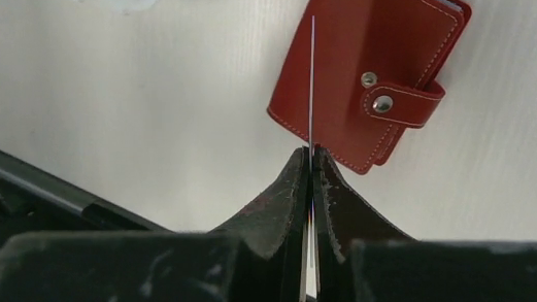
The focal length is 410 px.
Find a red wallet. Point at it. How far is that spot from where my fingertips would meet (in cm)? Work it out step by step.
Where the fingertips would meet: pixel (312, 156), depth ≈ 14.9 cm
Red wallet: pixel (390, 28), depth ≈ 20.0 cm
Ahead = object depth - fingertip depth = 20.0 - 14.9 = 5.1 cm
Right of the fingertips ≈ 3.7 cm
Down from the fingertips ≈ -5.6 cm
Straight-line distance = sqrt(ahead^2 + right^2 + down^2) = sqrt(5.1^2 + 3.7^2 + (-5.6)^2) = 8.4 cm
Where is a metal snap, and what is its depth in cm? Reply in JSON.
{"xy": [382, 103], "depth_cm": 19.4}
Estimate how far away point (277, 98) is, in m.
0.240
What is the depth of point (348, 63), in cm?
21.5
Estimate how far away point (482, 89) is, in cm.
20.8
